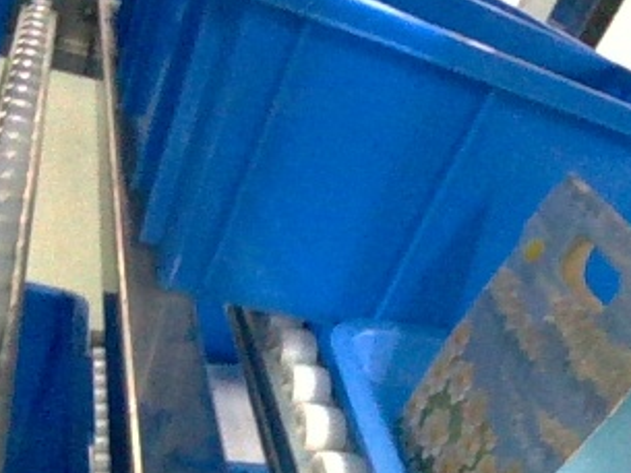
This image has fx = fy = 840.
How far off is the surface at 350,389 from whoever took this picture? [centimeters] roughly 40.5 centimeters
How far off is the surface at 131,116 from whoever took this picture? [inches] roughly 25.1 inches
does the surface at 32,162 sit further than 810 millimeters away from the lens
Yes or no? no
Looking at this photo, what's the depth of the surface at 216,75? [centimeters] roughly 40.0 centimeters
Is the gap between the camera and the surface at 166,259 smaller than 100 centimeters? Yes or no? yes
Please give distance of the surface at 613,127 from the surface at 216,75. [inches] roughly 8.0 inches
